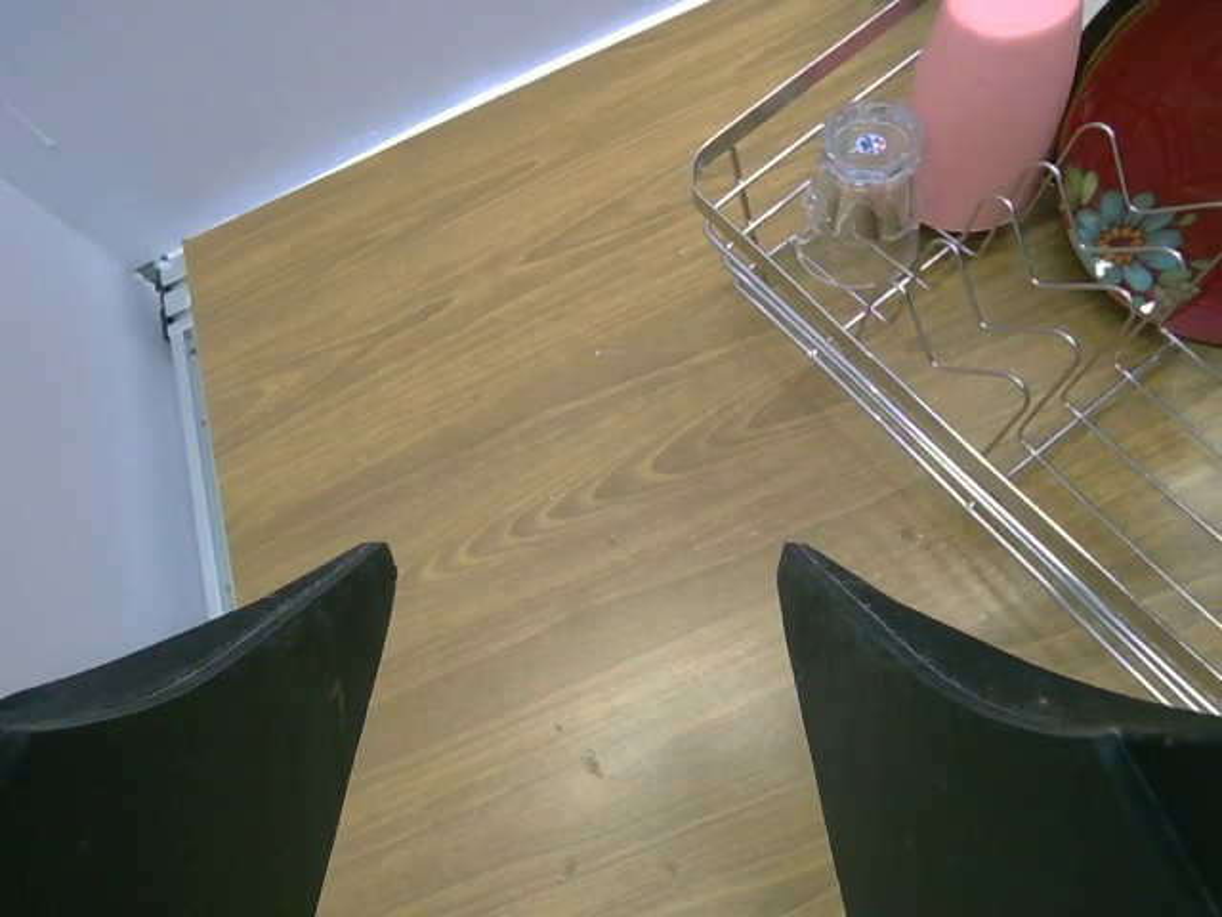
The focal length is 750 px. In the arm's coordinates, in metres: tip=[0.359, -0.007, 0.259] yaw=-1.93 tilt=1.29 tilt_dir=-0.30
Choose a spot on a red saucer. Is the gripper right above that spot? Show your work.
Red saucer: at (1152, 77)
Going straight down, the gripper lands at: (703, 697)
Offset right in the picture ≈ 0.225 m
Offset up in the picture ≈ 0.254 m
Picture right, in the arm's axes = (cos(yaw), sin(yaw)) = (cos(-1.93), sin(-1.93)) = (-0.352, -0.936)
Picture up, in the arm's axes = (-sin(yaw), cos(yaw)) = (0.936, -0.352)
Move = offset right × picture right + offset up × picture up = 0.225 × (-0.352, -0.936) + 0.254 × (0.936, -0.352) = (0.159, -0.300) m
Goal = tip + move = (0.359, -0.007) + (0.159, -0.300) = (0.518, -0.307) m
Length of the move = √(0.159² + (-0.300)²) = 0.340 m
Lined up (within 0.02 m)? 0.340 ≥ 0.02, so no
